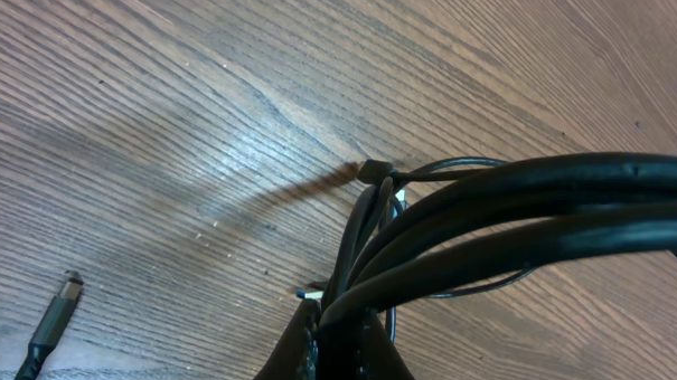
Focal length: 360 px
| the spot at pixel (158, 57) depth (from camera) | 19 centimeters |
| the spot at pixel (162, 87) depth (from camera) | 19 centimeters |
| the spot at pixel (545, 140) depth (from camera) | 31 centimeters |
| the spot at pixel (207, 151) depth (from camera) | 20 centimeters |
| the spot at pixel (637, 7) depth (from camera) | 36 centimeters |
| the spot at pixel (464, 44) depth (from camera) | 27 centimeters |
